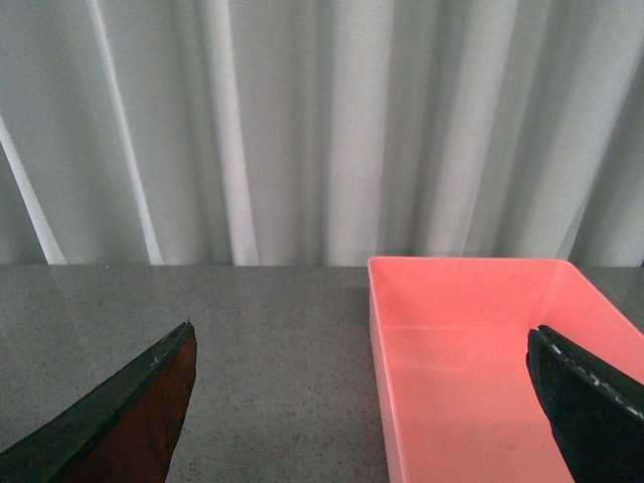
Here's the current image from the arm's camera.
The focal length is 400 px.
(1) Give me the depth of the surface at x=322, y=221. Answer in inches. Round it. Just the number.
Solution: 26
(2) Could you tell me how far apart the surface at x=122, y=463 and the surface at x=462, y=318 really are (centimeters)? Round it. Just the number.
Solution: 52
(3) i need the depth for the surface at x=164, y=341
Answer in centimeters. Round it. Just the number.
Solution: 9
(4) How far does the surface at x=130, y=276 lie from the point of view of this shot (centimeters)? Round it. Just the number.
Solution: 66
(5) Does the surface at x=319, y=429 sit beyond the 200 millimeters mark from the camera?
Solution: yep
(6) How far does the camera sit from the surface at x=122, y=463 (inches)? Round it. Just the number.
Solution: 3
